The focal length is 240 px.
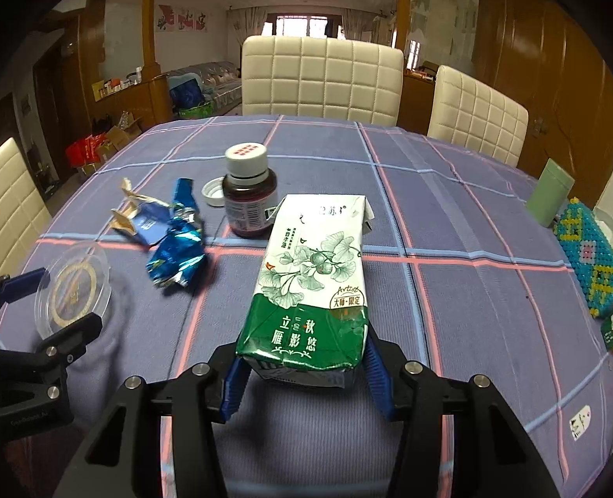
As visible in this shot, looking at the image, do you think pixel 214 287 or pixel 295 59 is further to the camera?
pixel 295 59

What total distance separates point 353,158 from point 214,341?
284mm

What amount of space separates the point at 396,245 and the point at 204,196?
0.194 meters

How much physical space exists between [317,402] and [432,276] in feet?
0.431

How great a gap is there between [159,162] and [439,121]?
0.658 meters

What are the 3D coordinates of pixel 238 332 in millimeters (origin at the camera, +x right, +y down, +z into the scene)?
(-42, 51, 137)

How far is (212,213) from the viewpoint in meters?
0.213

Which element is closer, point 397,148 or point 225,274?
point 225,274

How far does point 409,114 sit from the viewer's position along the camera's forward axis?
1.497m

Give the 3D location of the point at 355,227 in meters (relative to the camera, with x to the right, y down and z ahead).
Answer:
(0.025, -0.011, 0.122)

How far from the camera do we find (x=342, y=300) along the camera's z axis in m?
0.096

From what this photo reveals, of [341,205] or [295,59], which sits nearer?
[341,205]

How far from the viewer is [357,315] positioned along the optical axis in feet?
0.293

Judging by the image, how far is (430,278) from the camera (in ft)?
0.574

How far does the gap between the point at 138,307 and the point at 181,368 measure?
6.1cm

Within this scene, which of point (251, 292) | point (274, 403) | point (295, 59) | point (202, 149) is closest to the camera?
point (274, 403)

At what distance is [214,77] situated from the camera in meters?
3.381

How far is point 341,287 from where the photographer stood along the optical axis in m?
0.100

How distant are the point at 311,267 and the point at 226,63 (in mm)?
5929

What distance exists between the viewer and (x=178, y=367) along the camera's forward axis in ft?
0.382

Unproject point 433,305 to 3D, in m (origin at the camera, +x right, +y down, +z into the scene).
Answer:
(0.094, 0.041, 0.157)

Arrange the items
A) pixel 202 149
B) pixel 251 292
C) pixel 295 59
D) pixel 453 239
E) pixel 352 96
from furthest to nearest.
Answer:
pixel 352 96
pixel 295 59
pixel 202 149
pixel 453 239
pixel 251 292

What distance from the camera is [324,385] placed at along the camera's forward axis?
0.318ft
